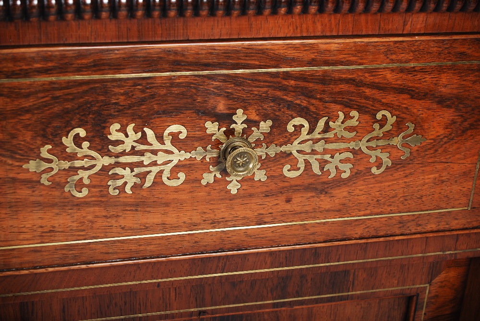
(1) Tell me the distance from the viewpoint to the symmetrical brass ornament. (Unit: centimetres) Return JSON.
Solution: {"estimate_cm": 57.3}
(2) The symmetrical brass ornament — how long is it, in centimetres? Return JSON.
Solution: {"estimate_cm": 29.5}
